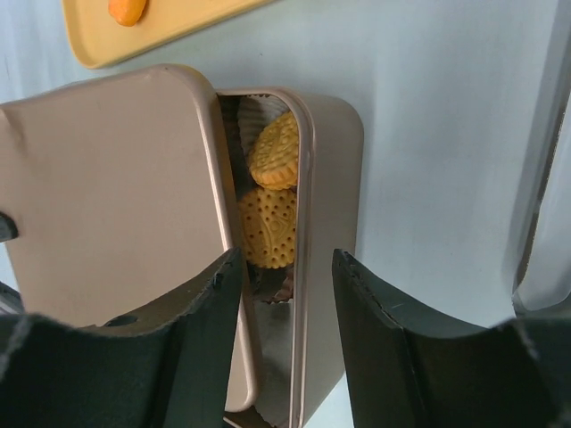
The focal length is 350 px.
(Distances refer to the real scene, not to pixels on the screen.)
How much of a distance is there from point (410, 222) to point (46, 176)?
0.694 feet

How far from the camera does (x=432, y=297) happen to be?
175mm

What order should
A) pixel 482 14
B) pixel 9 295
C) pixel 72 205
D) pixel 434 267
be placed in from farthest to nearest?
pixel 9 295, pixel 72 205, pixel 434 267, pixel 482 14

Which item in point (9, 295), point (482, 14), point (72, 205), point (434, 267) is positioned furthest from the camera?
point (9, 295)

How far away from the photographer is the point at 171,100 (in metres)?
0.154

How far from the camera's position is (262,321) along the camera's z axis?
0.217m

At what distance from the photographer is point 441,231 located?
16.7 centimetres

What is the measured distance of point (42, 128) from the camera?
20.1cm

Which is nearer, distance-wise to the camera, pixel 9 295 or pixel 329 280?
pixel 329 280

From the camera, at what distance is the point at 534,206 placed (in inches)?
5.63

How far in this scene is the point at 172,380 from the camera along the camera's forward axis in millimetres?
64

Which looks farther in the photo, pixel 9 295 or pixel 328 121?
pixel 9 295

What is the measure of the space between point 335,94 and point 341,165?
0.154 ft

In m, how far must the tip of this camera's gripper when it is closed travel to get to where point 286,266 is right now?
0.047

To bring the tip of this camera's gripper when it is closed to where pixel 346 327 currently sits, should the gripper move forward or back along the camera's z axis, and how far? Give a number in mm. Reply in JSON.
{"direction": "back", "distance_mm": 34}

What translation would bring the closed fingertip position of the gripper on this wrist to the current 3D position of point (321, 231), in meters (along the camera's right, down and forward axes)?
(0.015, -0.010, 0.004)

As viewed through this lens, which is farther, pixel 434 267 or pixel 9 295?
pixel 9 295

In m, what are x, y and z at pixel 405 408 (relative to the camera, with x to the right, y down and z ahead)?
(0.021, 0.035, 0.064)

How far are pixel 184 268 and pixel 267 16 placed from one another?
5.82 inches

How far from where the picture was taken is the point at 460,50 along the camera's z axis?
0.148 m

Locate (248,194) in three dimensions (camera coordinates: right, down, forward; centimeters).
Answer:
(-2.2, -1.2, 19.1)

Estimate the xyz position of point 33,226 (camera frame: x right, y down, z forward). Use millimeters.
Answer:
(-169, 7, 227)

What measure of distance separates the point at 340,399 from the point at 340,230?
0.122 meters

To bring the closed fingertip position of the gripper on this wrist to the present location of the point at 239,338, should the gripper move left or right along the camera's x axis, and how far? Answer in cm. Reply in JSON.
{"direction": "left", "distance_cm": 2.2}

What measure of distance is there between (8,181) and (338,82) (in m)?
0.222

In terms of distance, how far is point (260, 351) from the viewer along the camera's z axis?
6.88 inches

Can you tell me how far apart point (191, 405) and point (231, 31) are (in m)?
0.208
